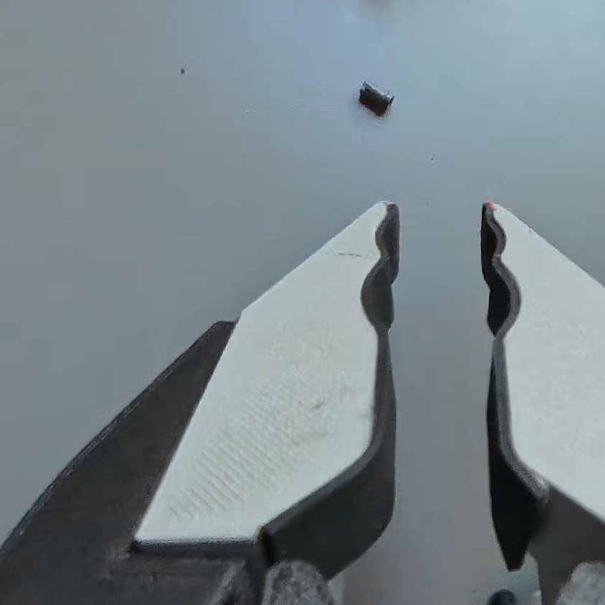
nearer to lens (the point at (240, 537) / the grey table at (125, 22)): the point at (240, 537)
camera-to-point at (296, 318) distance: 10 cm
sensor-to-point at (24, 125) distance: 18 cm
distance from the point at (521, 285) to the grey table at (125, 22): 14 cm
true distance the point at (485, 168) to the point at (111, 119): 11 cm
the point at (485, 168)-the point at (603, 385) closer to camera: the point at (603, 385)
